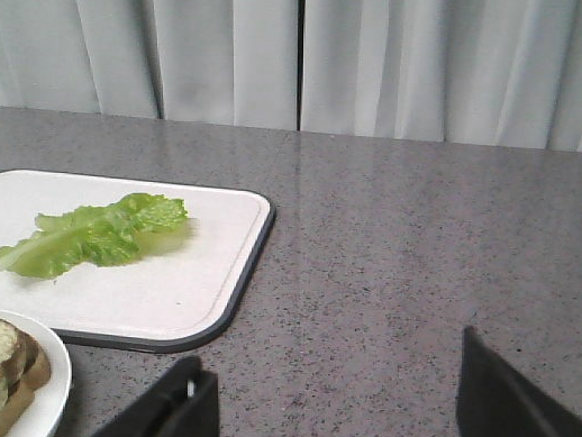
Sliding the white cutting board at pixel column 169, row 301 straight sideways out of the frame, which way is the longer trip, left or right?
right
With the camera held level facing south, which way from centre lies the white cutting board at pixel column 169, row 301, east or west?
east
